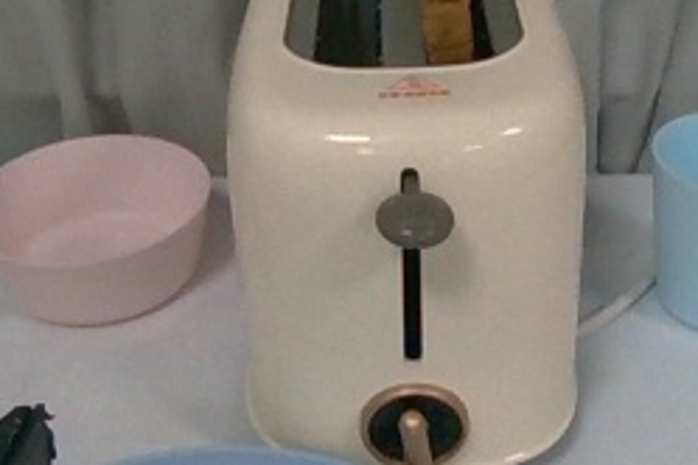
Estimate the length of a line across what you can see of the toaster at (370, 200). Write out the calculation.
True span ≈ 12.3 cm
Edge pixels: (231, 200), (581, 200)
Apparent span = 581 - 231 = 350 px
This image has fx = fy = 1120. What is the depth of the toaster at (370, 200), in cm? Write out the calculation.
Depth = focal length · true span / apparent span = 1120 · 12.3 / 350 = 39.4 cm
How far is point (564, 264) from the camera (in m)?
0.401
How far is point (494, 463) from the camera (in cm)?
42.9
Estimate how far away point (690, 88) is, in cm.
59.6
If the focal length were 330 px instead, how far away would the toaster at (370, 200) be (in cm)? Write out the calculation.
Depth = focal length · true span / apparent span = 330 · 12.3 / 350 = 11.6 cm
